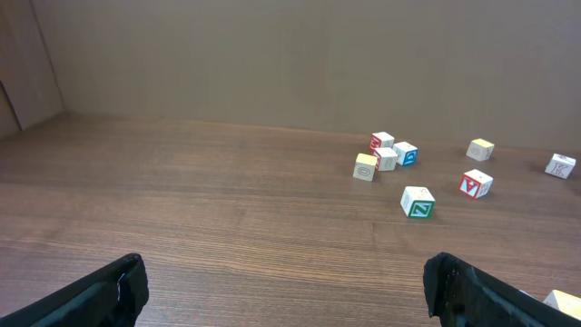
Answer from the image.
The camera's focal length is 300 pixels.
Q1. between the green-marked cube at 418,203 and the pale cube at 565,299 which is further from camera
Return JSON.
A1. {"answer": "green-marked cube"}

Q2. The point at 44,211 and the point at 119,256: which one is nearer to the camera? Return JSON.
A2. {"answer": "point at 119,256"}

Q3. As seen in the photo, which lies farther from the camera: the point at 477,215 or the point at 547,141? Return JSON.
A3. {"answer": "point at 547,141"}

